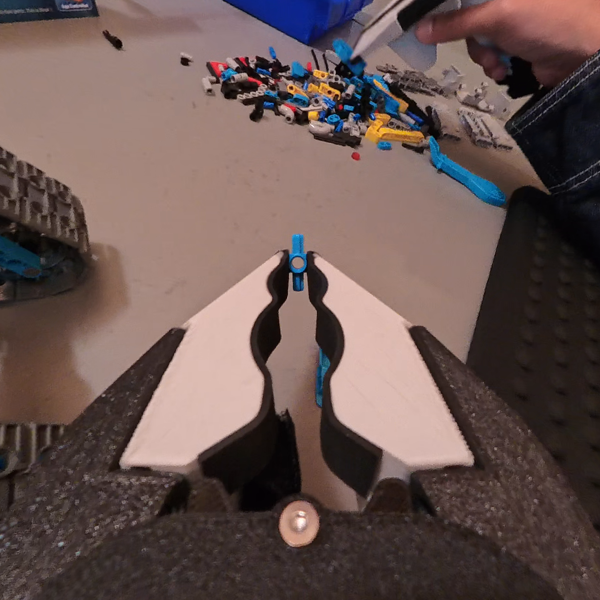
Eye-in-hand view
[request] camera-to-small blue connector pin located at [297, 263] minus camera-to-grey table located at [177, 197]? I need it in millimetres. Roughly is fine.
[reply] -102 millimeters
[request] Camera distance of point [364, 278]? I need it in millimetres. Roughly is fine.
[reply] 248 millimeters
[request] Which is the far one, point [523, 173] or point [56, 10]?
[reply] point [523, 173]
